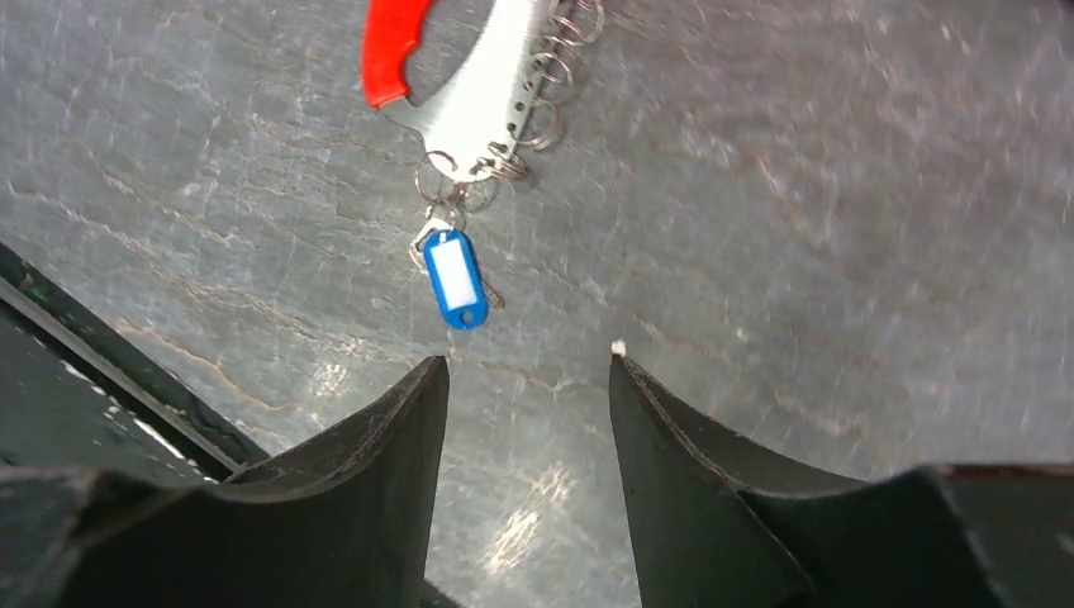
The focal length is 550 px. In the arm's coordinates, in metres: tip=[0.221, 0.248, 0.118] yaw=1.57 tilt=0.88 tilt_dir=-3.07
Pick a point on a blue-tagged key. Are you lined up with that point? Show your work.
Blue-tagged key: at (455, 279)
Where the gripper would land if lowered vertically: (550, 339)
Error right in the picture ≈ -0.044 m
Error up in the picture ≈ 0.029 m
Picture right, in the arm's axes = (cos(yaw), sin(yaw)) = (cos(1.57), sin(1.57)) = (0.001, 1.000)
Picture up, in the arm's axes = (-sin(yaw), cos(yaw)) = (-1.000, 0.001)
Move = error right × picture right + error up × picture up = -0.044 × (0.001, 1.000) + 0.029 × (-1.000, 0.001) = (-0.029, -0.044) m
New position = tip + move = (0.221, 0.248) + (-0.029, -0.044) = (0.192, 0.204) m
Distance to move = √((-0.029)² + (-0.044)²) = 0.053 m
Lined up (within 0.02 m)? 0.053 ≥ 0.02, so no
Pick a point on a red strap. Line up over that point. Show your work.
Red strap: at (389, 44)
Where the gripper would land if lowered vertically: (550, 339)
Error right in the picture ≈ -0.072 m
Error up in the picture ≈ 0.137 m
Picture right, in the arm's axes = (cos(yaw), sin(yaw)) = (cos(1.57), sin(1.57)) = (0.001, 1.000)
Picture up, in the arm's axes = (-sin(yaw), cos(yaw)) = (-1.000, 0.001)
Move = error right × picture right + error up × picture up = -0.072 × (0.001, 1.000) + 0.137 × (-1.000, 0.001) = (-0.137, -0.072) m
New position = tip + move = (0.221, 0.248) + (-0.137, -0.072) = (0.084, 0.176) m
Distance to move = √((-0.137)² + (-0.072)²) = 0.155 m
Lined up already (within 0.02 m)? 0.155 ≥ 0.02, so no
